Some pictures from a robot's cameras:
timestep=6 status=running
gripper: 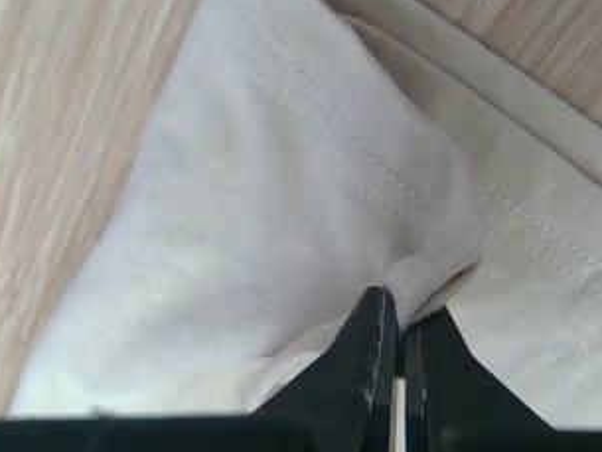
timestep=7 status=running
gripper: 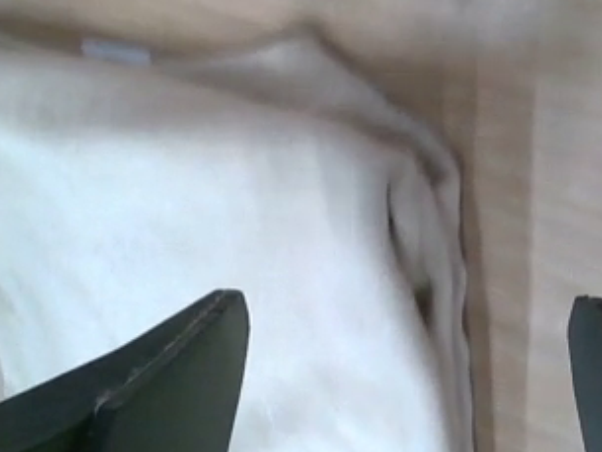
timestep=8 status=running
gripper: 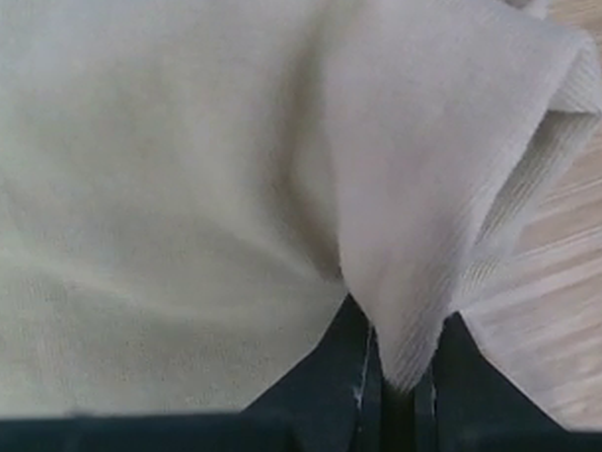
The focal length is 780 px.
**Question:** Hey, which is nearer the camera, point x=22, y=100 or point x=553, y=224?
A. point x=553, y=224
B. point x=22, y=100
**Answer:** B.

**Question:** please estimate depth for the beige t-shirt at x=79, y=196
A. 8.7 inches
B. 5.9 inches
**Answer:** B.

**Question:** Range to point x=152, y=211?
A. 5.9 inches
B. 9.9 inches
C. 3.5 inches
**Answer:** A.

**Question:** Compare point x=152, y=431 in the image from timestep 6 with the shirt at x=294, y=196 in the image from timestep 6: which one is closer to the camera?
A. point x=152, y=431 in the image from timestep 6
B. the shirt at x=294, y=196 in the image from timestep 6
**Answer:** A.

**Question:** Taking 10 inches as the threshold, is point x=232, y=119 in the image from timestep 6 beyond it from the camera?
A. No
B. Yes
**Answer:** A.

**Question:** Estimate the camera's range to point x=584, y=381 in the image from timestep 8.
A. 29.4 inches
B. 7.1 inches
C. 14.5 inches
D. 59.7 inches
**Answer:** B.

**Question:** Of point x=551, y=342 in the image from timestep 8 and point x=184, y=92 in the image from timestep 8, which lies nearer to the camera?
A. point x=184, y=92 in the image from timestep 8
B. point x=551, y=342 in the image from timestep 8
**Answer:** A.

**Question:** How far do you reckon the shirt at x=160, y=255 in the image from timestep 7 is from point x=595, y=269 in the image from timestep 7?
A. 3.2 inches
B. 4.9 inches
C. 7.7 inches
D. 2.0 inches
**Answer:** B.

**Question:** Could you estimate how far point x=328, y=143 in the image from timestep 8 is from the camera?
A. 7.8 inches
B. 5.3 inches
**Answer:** B.

